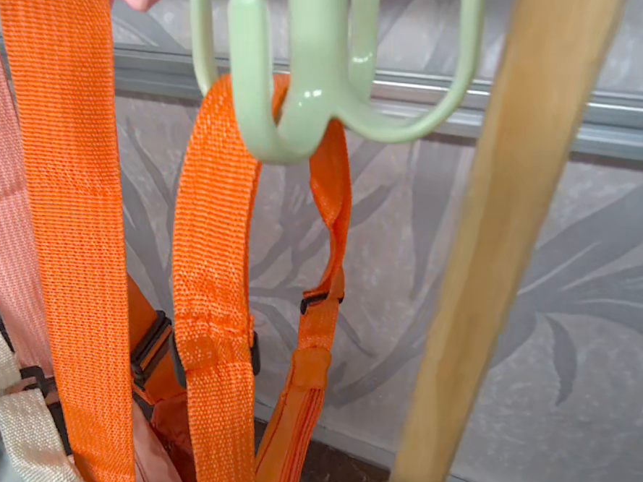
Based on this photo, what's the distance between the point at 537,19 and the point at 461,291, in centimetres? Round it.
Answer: 6 cm
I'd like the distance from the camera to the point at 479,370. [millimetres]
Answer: 139 mm
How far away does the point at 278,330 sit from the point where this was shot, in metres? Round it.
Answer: 0.57 m
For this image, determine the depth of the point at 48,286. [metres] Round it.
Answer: 0.19 m
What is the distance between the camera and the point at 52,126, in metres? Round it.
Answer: 0.17 m
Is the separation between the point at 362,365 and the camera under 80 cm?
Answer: yes
